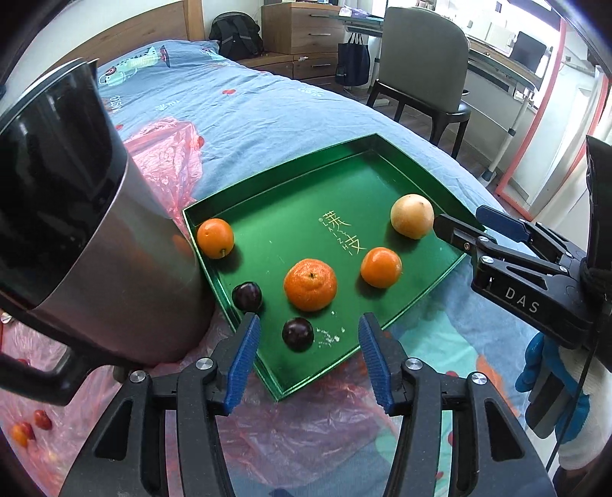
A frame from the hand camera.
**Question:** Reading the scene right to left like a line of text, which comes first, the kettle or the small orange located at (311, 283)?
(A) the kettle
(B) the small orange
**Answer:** B

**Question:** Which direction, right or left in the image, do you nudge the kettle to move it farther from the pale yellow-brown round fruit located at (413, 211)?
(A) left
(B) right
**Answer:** A

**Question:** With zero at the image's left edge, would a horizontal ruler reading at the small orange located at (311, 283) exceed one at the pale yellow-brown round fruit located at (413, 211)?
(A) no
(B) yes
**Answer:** A

